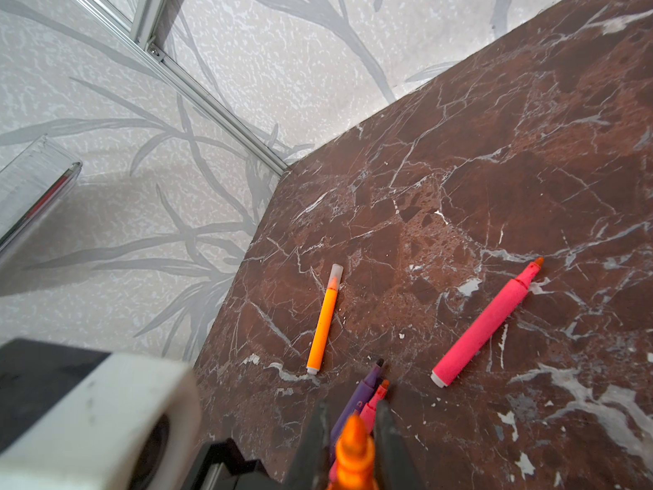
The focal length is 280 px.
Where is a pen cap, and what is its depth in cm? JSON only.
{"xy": [334, 280], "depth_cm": 37.9}
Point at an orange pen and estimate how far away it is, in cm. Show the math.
Pixel: (326, 315)
Opposite edges: (311, 374), (338, 265)
Span in pixels = sqrt((338 - 311)^2 + (374 - 265)^2) = 112 px
Physical span ≈ 13.4 cm
Distance = focal length * physical span / span in pixels = 280 * 13.4 / 112 = 33.5 cm
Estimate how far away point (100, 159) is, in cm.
55.7
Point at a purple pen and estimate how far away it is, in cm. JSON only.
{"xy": [362, 395], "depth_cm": 26.2}
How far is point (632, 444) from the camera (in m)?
0.151
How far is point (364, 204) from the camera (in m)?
0.436
